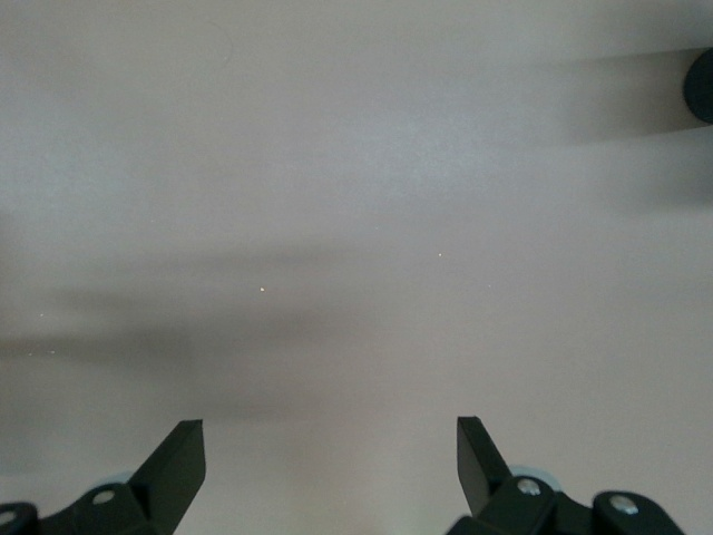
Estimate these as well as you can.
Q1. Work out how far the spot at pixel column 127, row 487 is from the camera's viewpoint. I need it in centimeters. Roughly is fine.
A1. 10 centimeters.

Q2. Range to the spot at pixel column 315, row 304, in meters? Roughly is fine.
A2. 0.59 meters.

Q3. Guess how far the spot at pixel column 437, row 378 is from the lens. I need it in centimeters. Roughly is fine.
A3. 61 centimeters.

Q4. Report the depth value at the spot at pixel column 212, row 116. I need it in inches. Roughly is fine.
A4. 22 inches.

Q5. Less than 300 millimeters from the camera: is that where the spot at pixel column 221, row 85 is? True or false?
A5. False.

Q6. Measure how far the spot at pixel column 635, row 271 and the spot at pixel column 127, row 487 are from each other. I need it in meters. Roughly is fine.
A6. 0.65 meters.

